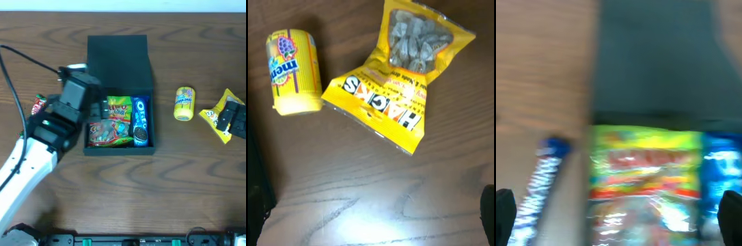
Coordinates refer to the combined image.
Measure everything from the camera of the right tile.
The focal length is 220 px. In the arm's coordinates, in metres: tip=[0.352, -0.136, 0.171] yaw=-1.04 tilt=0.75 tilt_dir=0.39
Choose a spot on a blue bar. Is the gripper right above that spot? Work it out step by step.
Blue bar: pixel (537, 188)
Going straight down, the gripper lands at: (595, 192)
Error right in the picture ~ -0.063 m
Error up in the picture ~ 0.003 m
Picture right, in the arm's axes = (cos(yaw), sin(yaw)) = (cos(-1.04), sin(-1.04)) = (0.506, -0.862)
Picture up, in the arm's axes = (-sin(yaw), cos(yaw)) = (0.862, 0.506)
Move = error right * picture right + error up * picture up = -0.063 * (0.506, -0.862) + 0.003 * (0.862, 0.506) = (-0.029, 0.056) m
New position = tip + move = (0.352, -0.136) + (-0.029, 0.056) = (0.323, -0.080) m
Length of the move = sqrt((-0.029)**2 + 0.056**2) = 0.063 m
Lined up (within 0.02 m)? 0.063 >= 0.02, so no
